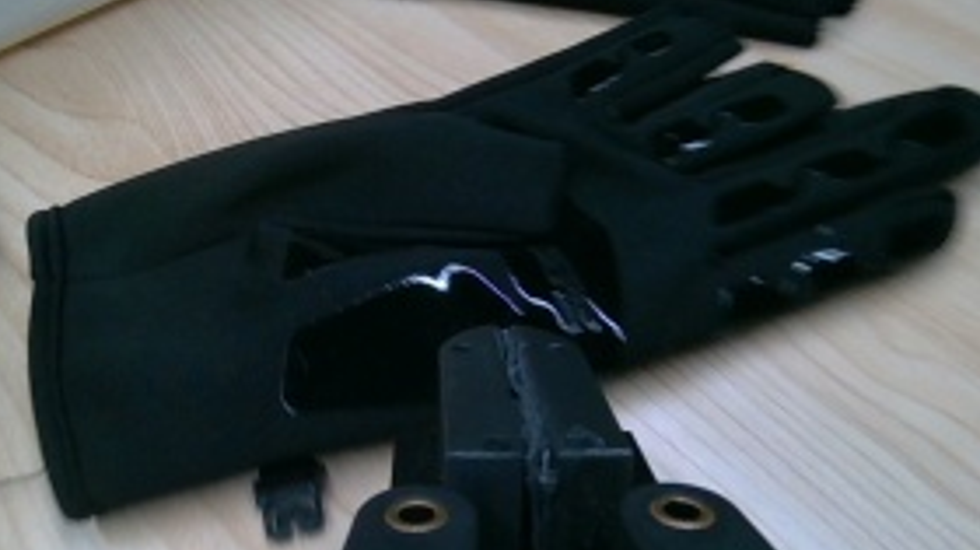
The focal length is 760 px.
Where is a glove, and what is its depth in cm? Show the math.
Position in the image: (614, 201)
Opposite edges: (34, 380), (956, 91)
Apparent span = √((956 - 34)² + (380 - 91)²) = 966 px
True span ≈ 21.7 cm
Depth = focal length × true span / apparent span = 760 × 21.7 / 966 = 17.1 cm
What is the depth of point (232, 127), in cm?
22.1
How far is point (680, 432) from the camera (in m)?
0.15
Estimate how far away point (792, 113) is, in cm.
17.8
